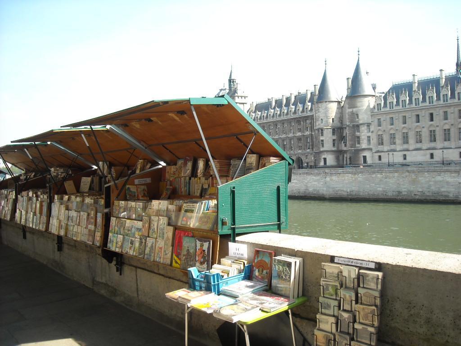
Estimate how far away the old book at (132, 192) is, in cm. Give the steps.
Opposite edges: (131, 185), (131, 200)
Real span: about 20.0 cm
Span in the image = 200 - 185 = 15 px
Focal length: about 420 px
Depth = focal length * real span / span in the image = 420 * 20.0 / 15 = 560.0 cm
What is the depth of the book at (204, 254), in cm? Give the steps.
Opposite edges: (203, 238), (202, 271)
Real span: about 30.3 cm
Span in the image = sqrt((203 - 202)^2 + (271 - 238)^2) = 33 px
Depth = focal length * real span / span in the image = 420 * 30.3 / 33 = 385.6 cm
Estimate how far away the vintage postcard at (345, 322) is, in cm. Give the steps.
Opposite edges: (346, 311), (345, 333)
Real span: about 14.9 cm
Span in the image = sqrt((346 - 345)^2 + (333 - 311)^2) = 22 px
Depth = focal length * real span / span in the image = 420 * 14.9 / 22 = 284.5 cm
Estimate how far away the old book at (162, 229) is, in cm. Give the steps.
Opposite edges: (163, 216), (161, 239)
Real span: about 23.6 cm
Span in the image = sqrt((163 - 161)^2 + (239 - 216)^2) = 23 px
Depth = focal length * real span / span in the image = 420 * 23.6 / 23 = 431.0 cm
